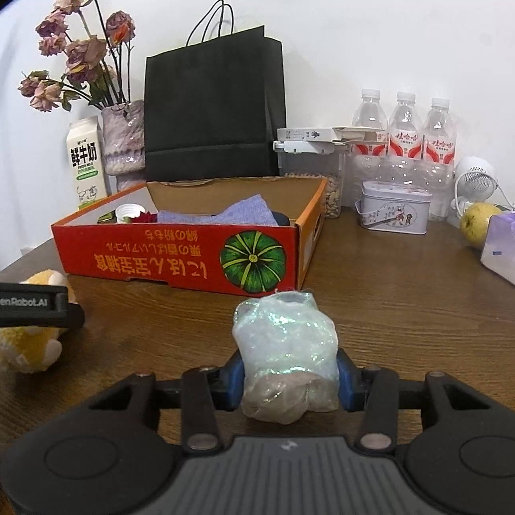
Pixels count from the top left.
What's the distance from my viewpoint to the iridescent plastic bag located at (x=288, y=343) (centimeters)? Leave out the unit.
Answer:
12.2
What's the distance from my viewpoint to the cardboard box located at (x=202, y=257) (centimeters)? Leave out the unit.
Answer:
25.3
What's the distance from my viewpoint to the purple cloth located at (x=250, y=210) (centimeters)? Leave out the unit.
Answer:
32.7
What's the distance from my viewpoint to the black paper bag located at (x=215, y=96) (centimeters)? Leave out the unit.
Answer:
39.1
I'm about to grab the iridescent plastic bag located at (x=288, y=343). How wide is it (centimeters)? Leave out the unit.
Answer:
4.0
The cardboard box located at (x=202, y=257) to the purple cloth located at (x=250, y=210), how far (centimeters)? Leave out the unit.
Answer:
10.1
